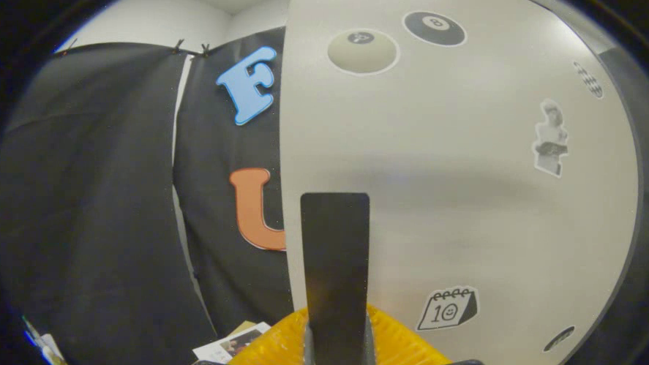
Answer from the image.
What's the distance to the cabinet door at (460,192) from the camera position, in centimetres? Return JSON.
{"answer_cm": 13.6}

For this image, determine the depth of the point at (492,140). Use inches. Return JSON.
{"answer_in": 5.0}

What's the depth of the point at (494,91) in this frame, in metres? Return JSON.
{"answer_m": 0.125}

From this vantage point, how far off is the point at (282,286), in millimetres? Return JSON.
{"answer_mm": 758}

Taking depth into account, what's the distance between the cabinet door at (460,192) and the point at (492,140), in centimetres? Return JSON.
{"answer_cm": 4.7}

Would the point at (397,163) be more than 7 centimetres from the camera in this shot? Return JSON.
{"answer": true}

